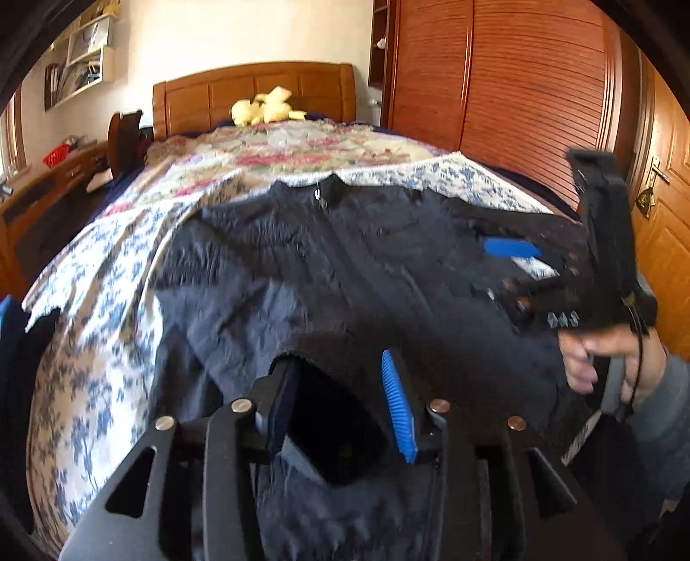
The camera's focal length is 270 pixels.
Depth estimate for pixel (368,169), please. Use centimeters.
~76.9 cm
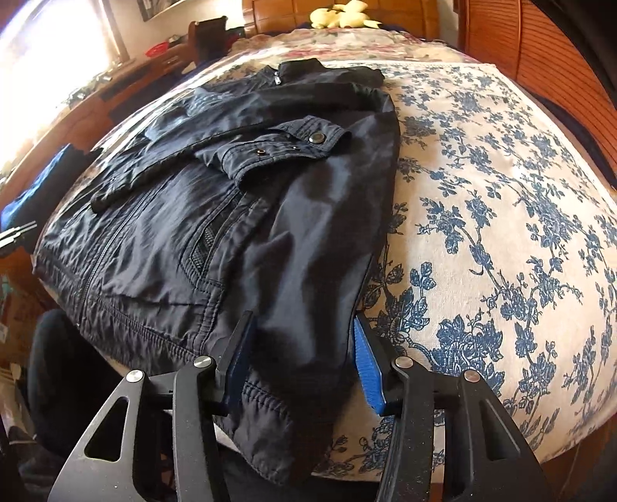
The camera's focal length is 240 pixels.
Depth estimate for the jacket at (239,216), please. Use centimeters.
~17.4 cm
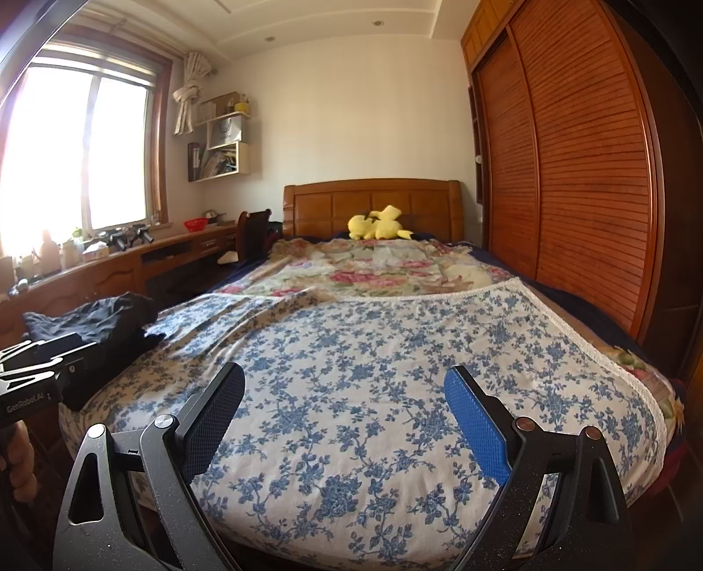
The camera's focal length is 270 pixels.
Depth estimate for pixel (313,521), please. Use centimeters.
~23.4 cm
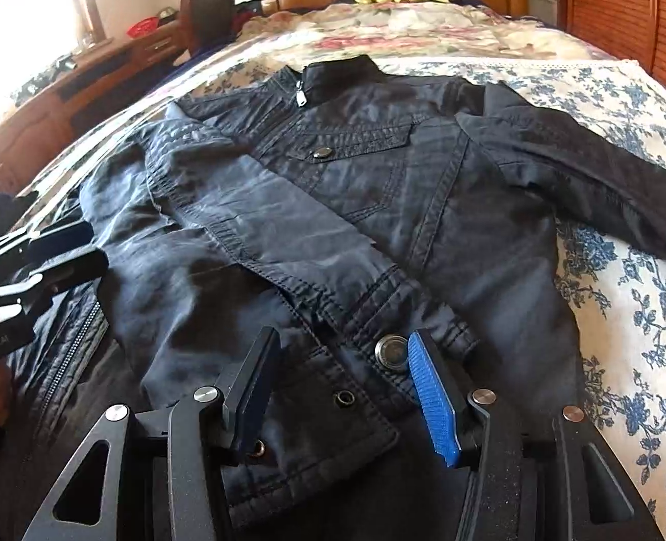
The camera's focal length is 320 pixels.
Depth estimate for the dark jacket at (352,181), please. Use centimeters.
~21.7 cm
